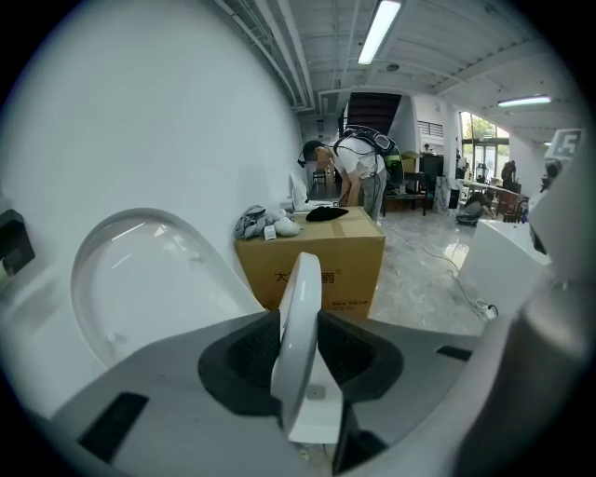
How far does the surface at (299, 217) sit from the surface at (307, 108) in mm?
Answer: Straight line: 3694 mm.
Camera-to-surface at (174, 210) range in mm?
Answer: 458 mm.
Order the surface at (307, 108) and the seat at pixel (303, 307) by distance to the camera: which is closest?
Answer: The seat at pixel (303, 307) is nearer the lens.
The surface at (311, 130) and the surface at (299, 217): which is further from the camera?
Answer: The surface at (311, 130) is more distant.
